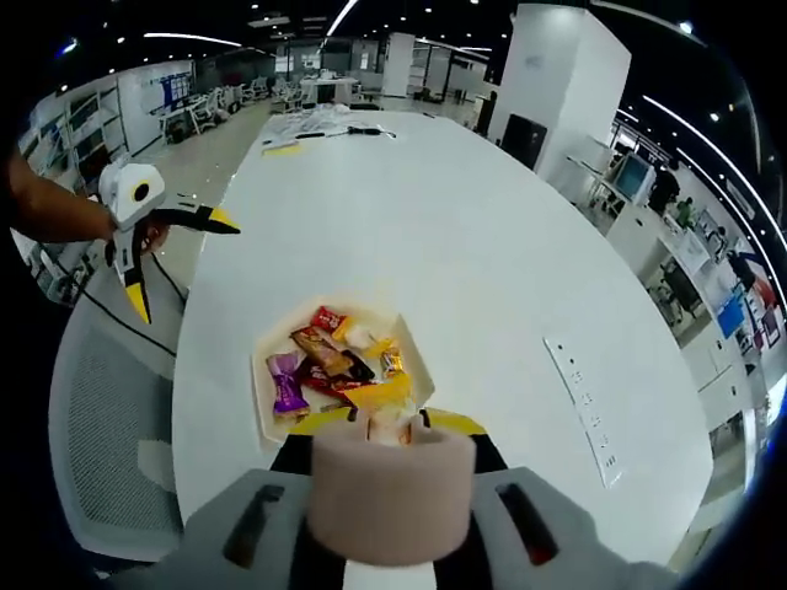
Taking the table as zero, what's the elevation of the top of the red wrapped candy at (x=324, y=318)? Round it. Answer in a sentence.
It reaches 0.02m.
